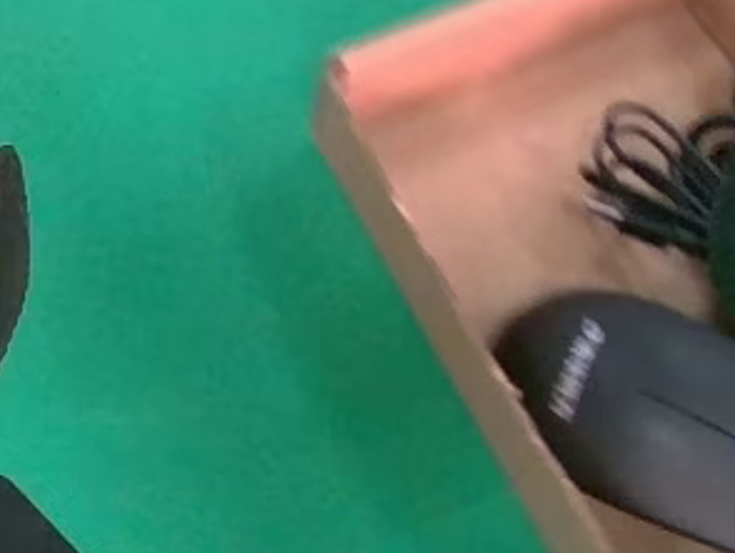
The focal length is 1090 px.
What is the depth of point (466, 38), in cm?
36.2
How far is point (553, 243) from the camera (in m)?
0.36
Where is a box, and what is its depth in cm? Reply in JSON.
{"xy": [491, 26], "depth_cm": 36.1}
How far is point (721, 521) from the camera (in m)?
0.30
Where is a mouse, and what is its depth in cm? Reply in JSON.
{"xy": [643, 416], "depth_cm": 31.4}
